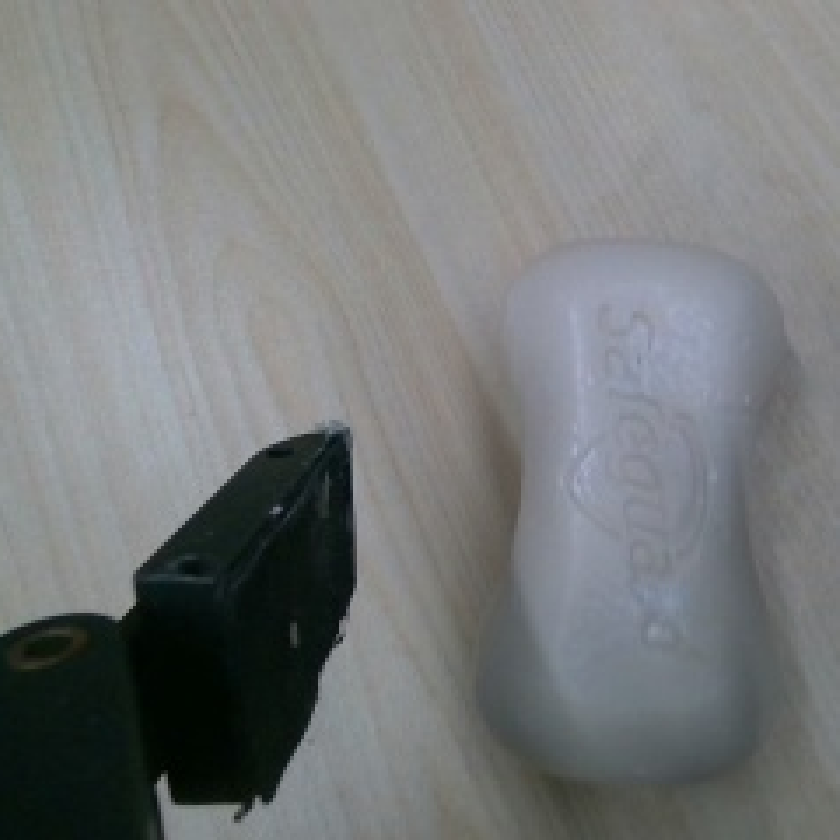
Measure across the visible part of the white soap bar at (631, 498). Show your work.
Physical span ≈ 9.0 cm
Opposite edges: (625, 782), (637, 243)
Apparent span = √((637 - 625)² + (782 - 243)²) = 539 px
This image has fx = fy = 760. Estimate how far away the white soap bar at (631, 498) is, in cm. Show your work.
Depth = focal length × physical span / apparent span = 760 × 9.0 / 539 = 12.7 cm
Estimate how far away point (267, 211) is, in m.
0.16
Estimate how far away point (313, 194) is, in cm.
16.5
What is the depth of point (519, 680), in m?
0.12
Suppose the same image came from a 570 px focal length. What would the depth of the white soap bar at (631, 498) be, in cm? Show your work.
Depth = focal length × physical span / apparent span = 570 × 9.0 / 539 = 9.5 cm
